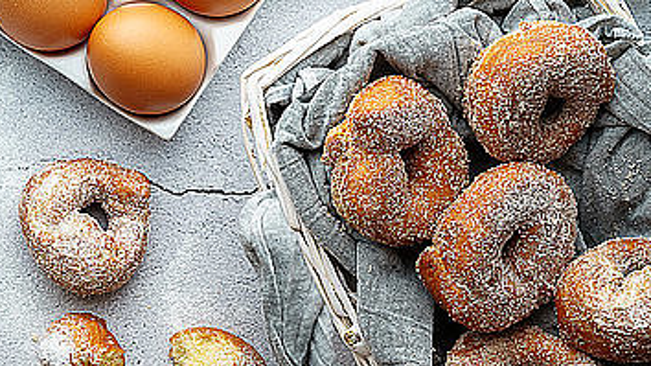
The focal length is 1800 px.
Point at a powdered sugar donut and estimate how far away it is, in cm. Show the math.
Position in the image: (394, 162)
Edges: (394, 245), (396, 78)
Apparent span = sqrt((396 - 394)^2 + (245 - 78)^2) = 167 px
Physical span ≈ 6.7 cm
Distance = focal length * physical span / apparent span = 1800 * 6.7 / 167 = 72.2 cm
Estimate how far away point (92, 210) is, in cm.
85.1
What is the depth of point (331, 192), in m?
0.734
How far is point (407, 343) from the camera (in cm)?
74.0
